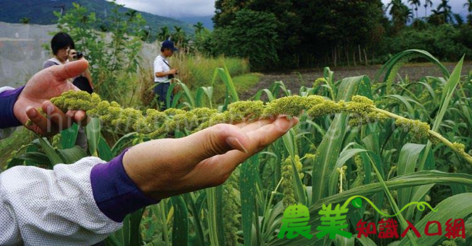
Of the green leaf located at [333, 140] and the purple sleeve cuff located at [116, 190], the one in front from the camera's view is the purple sleeve cuff.
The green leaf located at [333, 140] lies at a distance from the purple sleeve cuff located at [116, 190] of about 33.5 cm.
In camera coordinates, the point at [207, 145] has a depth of 57.5 cm.
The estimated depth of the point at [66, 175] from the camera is 63.0 cm.
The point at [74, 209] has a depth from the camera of 61.1 cm.
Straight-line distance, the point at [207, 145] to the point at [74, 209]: 17.2 cm.
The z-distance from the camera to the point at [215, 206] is 77.5 cm.
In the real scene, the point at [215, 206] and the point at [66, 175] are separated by 22.8 cm, point to point.
